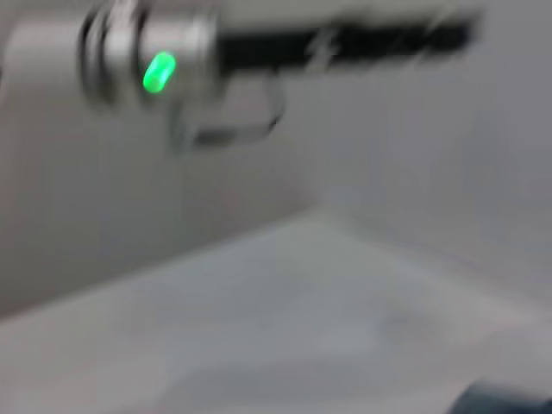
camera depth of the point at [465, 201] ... 0.563 m.
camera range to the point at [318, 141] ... 0.786 m.
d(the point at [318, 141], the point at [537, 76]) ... 0.384 m.
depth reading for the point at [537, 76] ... 0.436 m.
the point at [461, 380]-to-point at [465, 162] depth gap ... 0.134 m.
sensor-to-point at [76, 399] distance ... 0.493 m.
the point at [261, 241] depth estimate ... 0.747 m.
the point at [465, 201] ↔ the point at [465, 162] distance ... 0.045 m.
